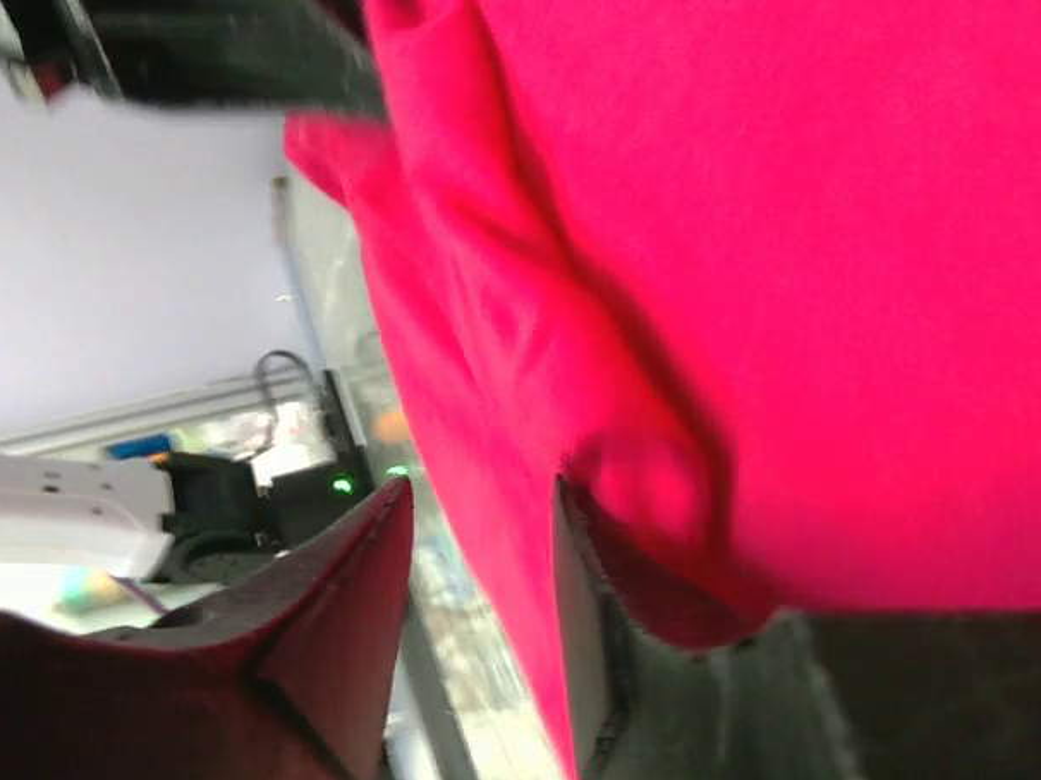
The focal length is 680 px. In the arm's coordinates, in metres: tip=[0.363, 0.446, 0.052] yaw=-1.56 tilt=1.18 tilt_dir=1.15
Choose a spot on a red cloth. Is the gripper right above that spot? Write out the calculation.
Red cloth: pixel (703, 256)
Where the gripper would land: (537, 478)
Error right in the picture ~ 0.033 m
Error up in the picture ~ 0.058 m
Picture right, in the arm's axes = (cos(yaw), sin(yaw)) = (cos(-1.56), sin(-1.56)) = (0.011, -1.000)
Picture up, in the arm's axes = (-sin(yaw), cos(yaw)) = (1.000, 0.011)
Move = error right * picture right + error up * picture up = 0.033 * (0.011, -1.000) + 0.058 * (1.000, 0.011) = (0.058, -0.032) m
New position = tip + move = (0.363, 0.446) + (0.058, -0.032) = (0.421, 0.414) m
Length of the move = sqrt(0.058**2 + (-0.032)**2) = 0.066 m
Lined up (within 0.02 m)? 0.066 >= 0.02, so no
